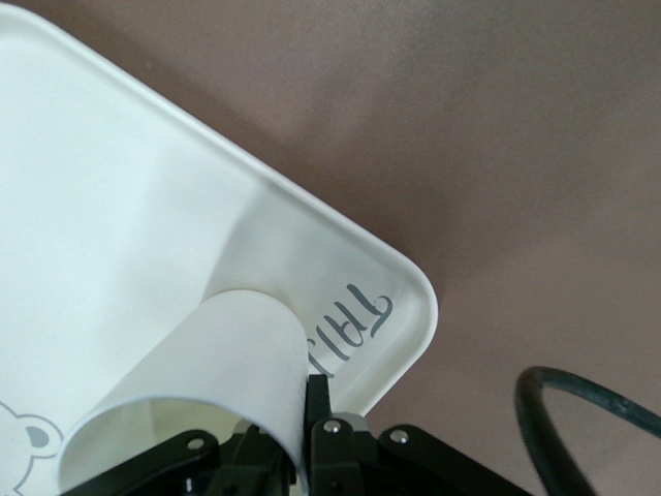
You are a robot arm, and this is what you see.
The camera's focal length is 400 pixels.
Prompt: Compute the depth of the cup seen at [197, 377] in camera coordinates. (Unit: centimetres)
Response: 11.8 cm

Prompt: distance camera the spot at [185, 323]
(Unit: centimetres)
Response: 15.5 cm

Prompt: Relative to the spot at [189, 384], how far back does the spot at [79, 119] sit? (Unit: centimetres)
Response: 4.5 cm

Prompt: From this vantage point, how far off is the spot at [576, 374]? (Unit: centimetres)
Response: 19.6 cm

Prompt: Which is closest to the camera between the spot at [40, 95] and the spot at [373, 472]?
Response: The spot at [373, 472]

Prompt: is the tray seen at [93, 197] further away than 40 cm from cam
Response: No

